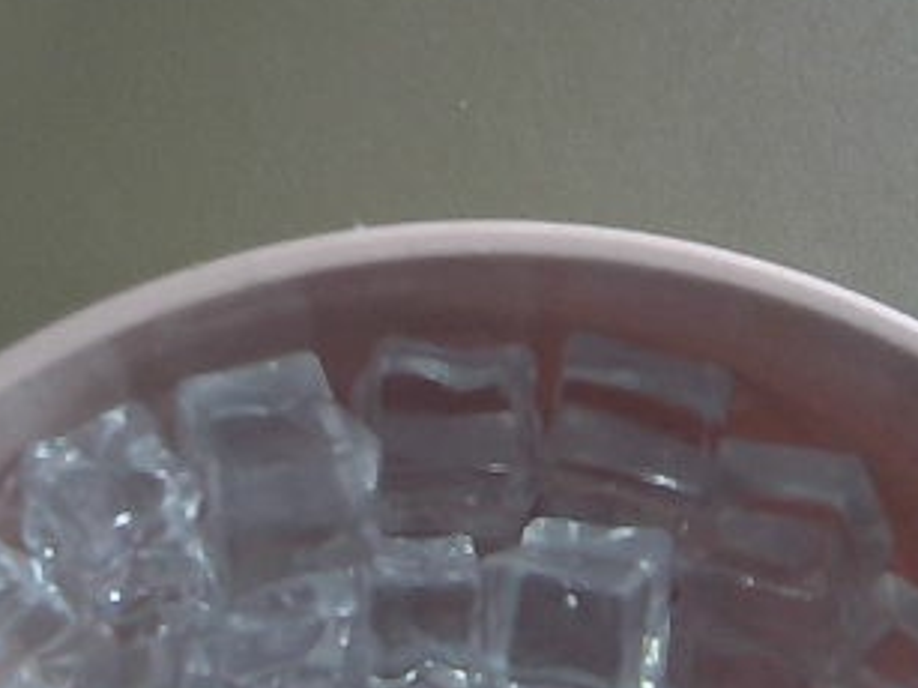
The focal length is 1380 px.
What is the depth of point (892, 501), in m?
0.187
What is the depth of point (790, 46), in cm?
24.4
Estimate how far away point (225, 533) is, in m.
0.186
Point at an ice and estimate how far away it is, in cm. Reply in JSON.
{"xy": [450, 414], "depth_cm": 19.3}
